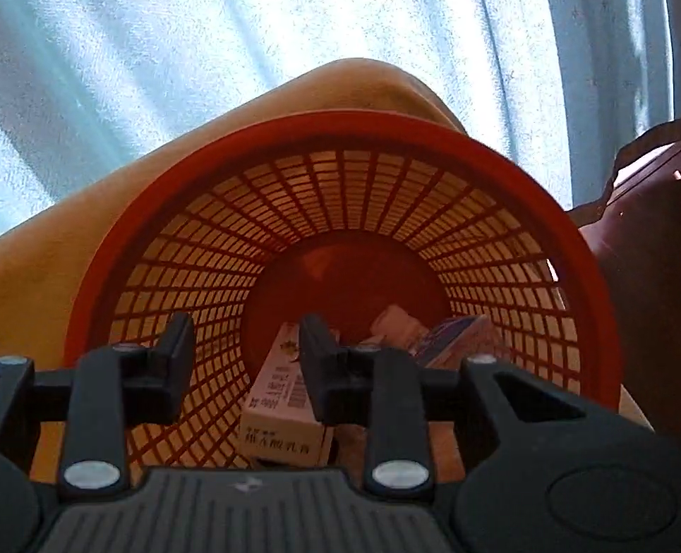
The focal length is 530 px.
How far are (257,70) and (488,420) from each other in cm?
54.6

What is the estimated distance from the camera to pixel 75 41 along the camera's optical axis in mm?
441

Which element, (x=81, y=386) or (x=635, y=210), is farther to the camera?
(x=635, y=210)

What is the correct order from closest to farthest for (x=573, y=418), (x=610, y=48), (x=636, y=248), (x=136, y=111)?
(x=573, y=418) → (x=136, y=111) → (x=610, y=48) → (x=636, y=248)

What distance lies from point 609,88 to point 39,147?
84.6cm

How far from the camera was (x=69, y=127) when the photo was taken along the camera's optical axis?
42.4 cm

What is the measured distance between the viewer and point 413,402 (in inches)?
3.45

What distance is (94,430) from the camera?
71 millimetres

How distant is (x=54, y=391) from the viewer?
0.286ft

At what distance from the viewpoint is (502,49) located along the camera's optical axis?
0.629 m

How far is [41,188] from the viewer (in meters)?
0.442

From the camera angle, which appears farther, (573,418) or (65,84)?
(65,84)

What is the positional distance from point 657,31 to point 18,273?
1.056m

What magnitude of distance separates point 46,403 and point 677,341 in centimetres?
92.4

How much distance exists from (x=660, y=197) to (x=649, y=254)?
0.154 metres

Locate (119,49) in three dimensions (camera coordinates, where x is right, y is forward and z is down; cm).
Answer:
(-22.5, 47.5, -23.3)

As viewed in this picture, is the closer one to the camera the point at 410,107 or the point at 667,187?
the point at 410,107

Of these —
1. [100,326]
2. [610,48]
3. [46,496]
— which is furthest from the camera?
[610,48]

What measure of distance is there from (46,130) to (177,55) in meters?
0.169

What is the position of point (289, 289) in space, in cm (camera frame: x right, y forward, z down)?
(-3.1, 32.8, 0.8)

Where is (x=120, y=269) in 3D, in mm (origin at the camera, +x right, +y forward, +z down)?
(-80, 182, -1)

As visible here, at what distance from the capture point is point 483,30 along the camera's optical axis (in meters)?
0.596

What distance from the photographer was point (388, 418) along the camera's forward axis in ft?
0.271
